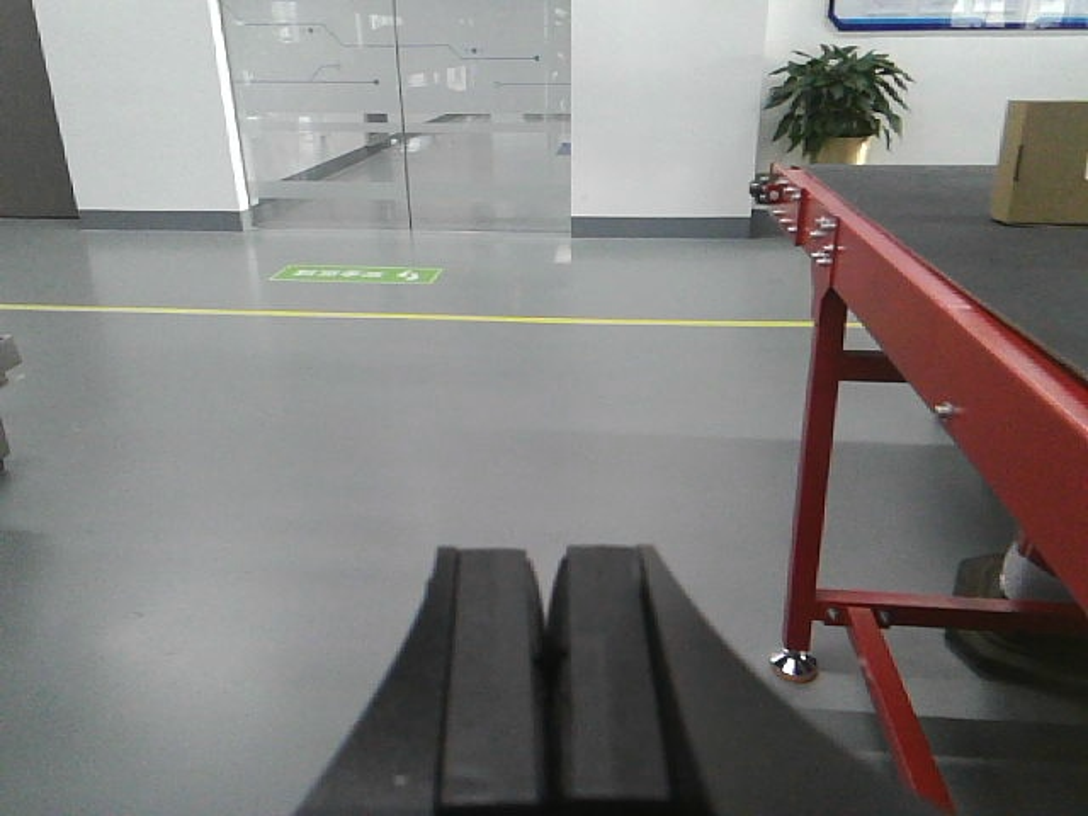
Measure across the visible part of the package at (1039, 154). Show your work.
Physical span ≈ 15.6 cm
Edges: (1039, 101), (1039, 223)
Span in the image = 223 - 101 = 122 px
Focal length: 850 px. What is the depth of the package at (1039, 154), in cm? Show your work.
Distance = focal length · physical span / span in the image = 850 · 15.6 / 122 = 108.7 cm
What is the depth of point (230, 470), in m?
2.06
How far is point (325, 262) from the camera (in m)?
3.89
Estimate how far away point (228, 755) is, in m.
1.25
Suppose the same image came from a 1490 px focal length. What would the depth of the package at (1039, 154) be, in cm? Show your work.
Distance = focal length · physical span / span in the image = 1490 · 15.6 / 122 = 190.5 cm
